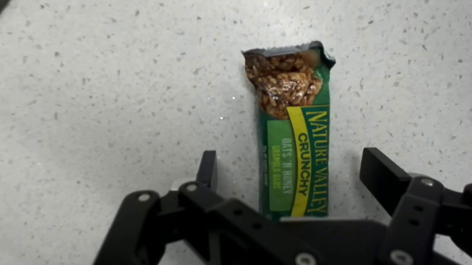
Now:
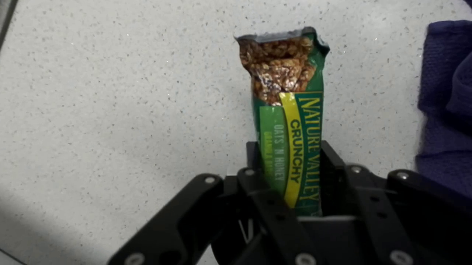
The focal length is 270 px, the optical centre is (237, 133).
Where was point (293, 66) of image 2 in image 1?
moved
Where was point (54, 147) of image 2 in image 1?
out of view
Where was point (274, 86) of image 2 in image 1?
moved
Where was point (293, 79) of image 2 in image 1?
moved
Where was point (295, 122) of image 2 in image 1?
moved
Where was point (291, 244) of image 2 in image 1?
on the gripper
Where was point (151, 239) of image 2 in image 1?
on the gripper
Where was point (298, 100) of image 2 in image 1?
moved
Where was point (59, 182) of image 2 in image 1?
out of view
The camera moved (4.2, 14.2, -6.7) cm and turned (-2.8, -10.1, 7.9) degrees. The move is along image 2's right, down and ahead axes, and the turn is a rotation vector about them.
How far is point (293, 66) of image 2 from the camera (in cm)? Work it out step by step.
Match in image 1: it moved, so can't triangulate
Depth by eye ≈ 14.8 cm
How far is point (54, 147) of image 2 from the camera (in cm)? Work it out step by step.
Match in image 1: out of view, so can't triangulate
Depth by eye ≈ 29.1 cm
